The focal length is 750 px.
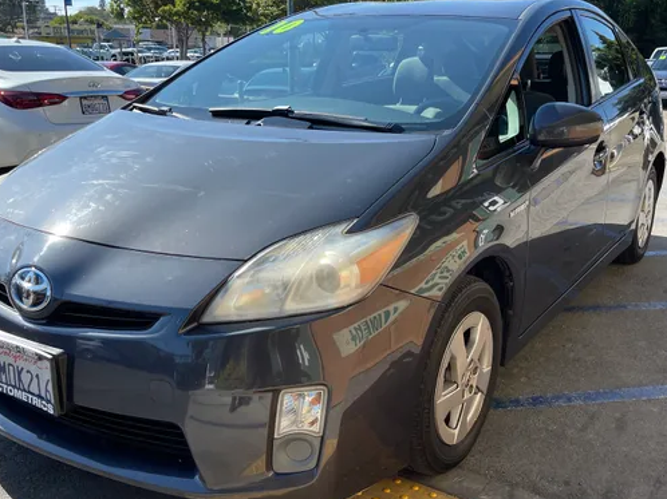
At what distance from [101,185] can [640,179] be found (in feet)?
11.2

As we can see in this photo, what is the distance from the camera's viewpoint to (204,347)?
6.43 ft

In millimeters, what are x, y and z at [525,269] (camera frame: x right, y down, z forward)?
(752, 79, 2917)

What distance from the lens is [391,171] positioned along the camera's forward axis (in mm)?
2346

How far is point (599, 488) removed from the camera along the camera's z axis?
2.59 metres

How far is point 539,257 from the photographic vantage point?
304 cm

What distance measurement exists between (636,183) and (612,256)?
1.73 feet

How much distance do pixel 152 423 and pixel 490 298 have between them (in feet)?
4.05

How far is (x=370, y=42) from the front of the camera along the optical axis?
3376 millimetres

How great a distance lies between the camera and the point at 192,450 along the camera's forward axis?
2010mm

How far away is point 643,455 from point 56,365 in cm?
212

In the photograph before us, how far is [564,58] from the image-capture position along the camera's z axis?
3.65 meters

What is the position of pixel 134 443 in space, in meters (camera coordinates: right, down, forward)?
(-0.57, 0.56, 2.15)

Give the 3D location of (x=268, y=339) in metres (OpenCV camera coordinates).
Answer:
(-0.17, 0.23, 1.95)

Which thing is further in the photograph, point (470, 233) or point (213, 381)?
point (470, 233)

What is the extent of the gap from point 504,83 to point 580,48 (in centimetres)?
114

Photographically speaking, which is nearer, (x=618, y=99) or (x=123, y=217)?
(x=123, y=217)

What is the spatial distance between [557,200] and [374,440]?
152 centimetres

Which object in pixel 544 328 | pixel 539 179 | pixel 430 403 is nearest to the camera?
pixel 430 403

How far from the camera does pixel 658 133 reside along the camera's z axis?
4970mm

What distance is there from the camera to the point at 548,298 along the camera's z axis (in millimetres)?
3290

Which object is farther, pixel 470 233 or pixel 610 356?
pixel 610 356

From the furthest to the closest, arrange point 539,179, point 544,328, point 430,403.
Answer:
point 544,328
point 539,179
point 430,403
